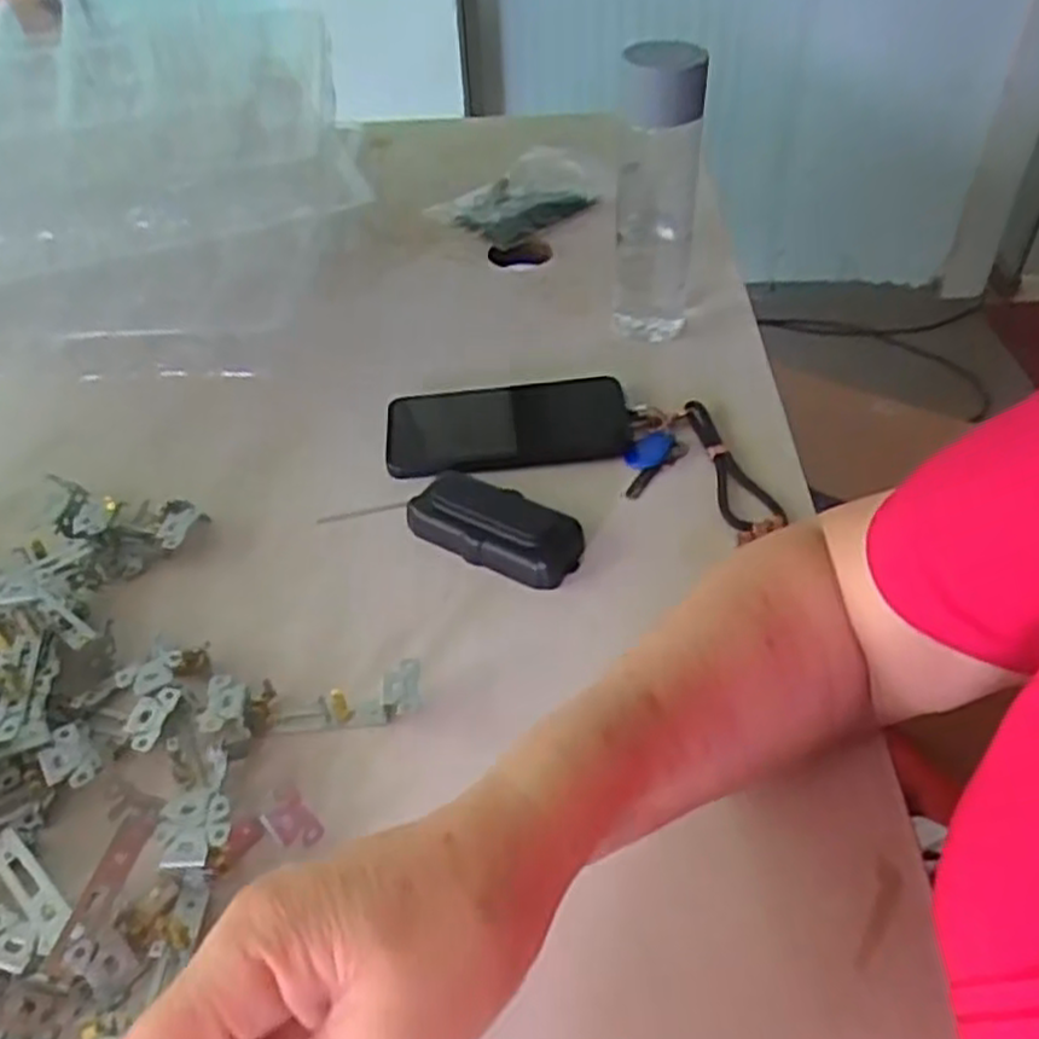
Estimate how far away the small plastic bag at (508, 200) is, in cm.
88.2
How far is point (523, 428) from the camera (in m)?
0.608
